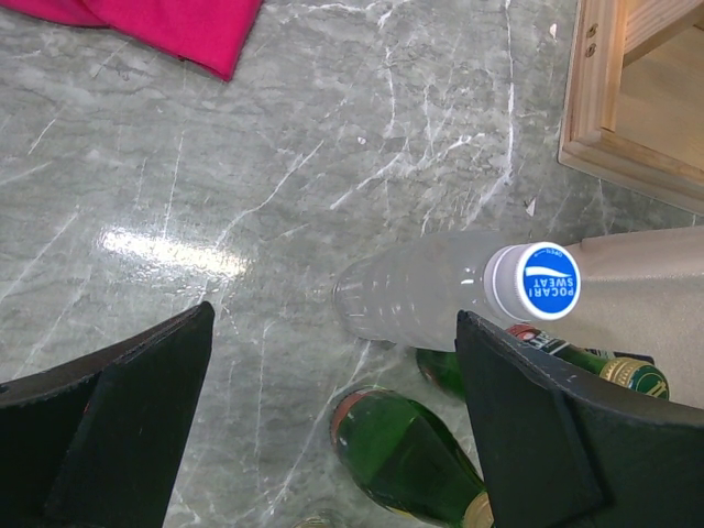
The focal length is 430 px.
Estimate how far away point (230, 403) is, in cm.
31.9
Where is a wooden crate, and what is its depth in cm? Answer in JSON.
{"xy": [634, 101], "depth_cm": 45.7}
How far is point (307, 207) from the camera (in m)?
0.350
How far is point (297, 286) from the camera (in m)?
0.342
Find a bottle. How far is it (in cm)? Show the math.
Location: (399, 451)
Edge pixels: (370, 495), (453, 437)
Size in pixels = √((453 − 370)² + (495 − 437)²) = 101 px
Actual size ≈ 5.9 cm
Distance from the camera = focal length × actual size ÷ size in pixels = 430 × 5.9 ÷ 101 = 25.1 cm
